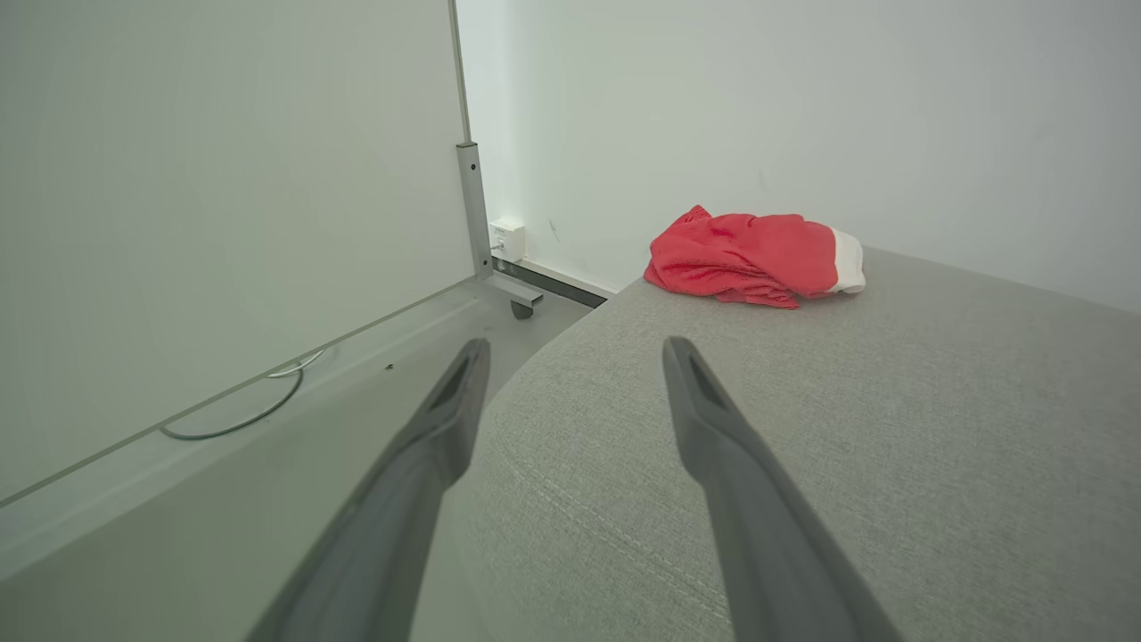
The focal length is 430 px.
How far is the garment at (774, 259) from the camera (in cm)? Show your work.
True size ≈ 19.0 cm
Endpoints: (651, 245), (861, 269)
Size in the image = √((861 − 651)² + (269 − 245)²) = 211 px
Depth = focal length × true size / size in the image = 430 × 19.0 / 211 = 38.7 cm
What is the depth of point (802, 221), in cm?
40.3
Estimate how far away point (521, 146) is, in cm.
98.2
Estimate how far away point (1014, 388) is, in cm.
27.3
